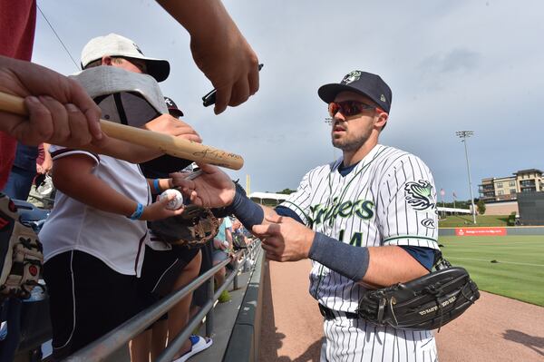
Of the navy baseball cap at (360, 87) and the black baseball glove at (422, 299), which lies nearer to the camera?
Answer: The black baseball glove.
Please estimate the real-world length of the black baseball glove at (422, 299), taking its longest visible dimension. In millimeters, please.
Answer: Around 295 mm.
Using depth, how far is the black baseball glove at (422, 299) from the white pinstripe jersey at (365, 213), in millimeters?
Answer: Around 260 mm.
